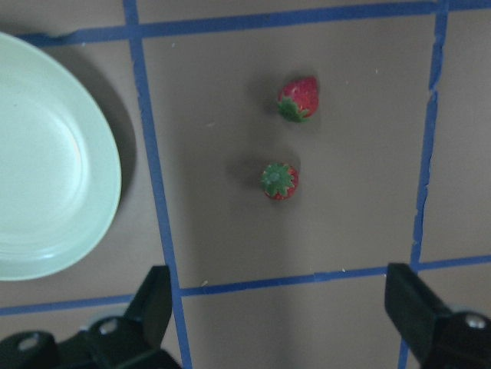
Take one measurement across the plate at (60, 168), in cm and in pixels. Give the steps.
Actual size ≈ 16.4 cm
Opposite edges: (60, 65), (60, 270)
Apparent size = 270 - 65 = 205 px
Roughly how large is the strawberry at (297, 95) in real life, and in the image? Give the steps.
Actual size ≈ 3.0 cm
Opposite edges: (297, 80), (297, 121)
Apparent size = 121 - 80 = 41 px
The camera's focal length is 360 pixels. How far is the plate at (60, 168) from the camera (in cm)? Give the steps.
Distance = focal length * actual size / apparent size = 360 * 16.4 / 205 = 28.8 cm
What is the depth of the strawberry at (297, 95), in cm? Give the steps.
Distance = focal length * actual size / apparent size = 360 * 3.0 / 41 = 26.3 cm
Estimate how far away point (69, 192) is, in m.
0.295
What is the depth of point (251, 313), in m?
0.364
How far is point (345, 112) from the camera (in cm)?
29.8
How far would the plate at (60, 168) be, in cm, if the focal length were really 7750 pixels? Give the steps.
Distance = focal length * actual size / apparent size = 7750 * 16.4 / 205 = 620.0 cm
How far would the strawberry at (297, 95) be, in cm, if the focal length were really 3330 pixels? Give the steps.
Distance = focal length * actual size / apparent size = 3330 * 3.0 / 41 = 243.7 cm
